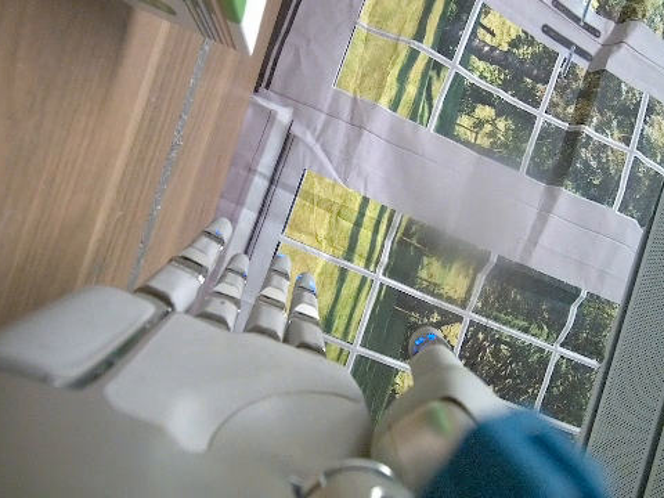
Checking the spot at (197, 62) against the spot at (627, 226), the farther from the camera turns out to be the spot at (627, 226).
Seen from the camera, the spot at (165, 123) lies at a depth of 26 centimeters.
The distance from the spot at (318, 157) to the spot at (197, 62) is 30 centimeters.
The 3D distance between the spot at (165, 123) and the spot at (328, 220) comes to 34 centimeters.
